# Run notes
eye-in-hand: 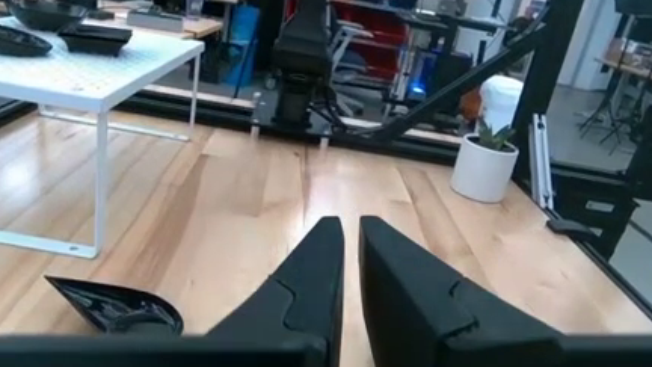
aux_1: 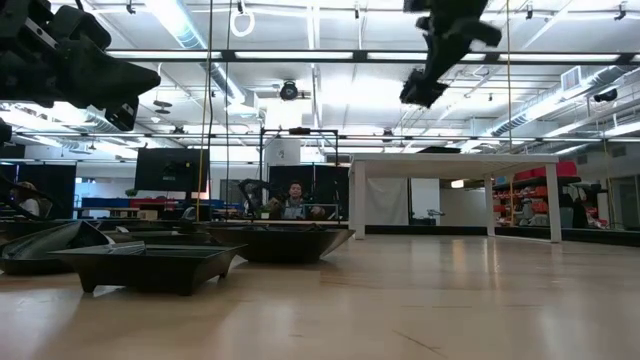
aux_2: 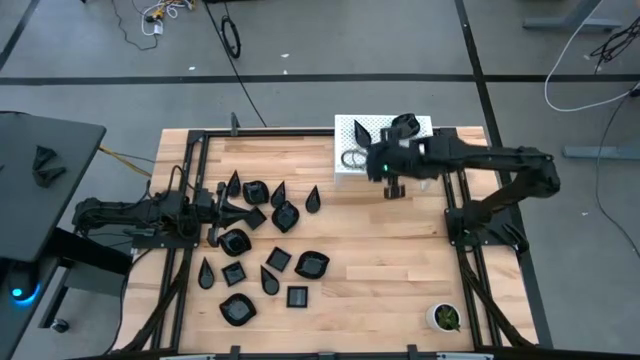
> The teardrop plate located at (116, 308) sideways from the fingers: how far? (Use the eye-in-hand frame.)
left: 5 in
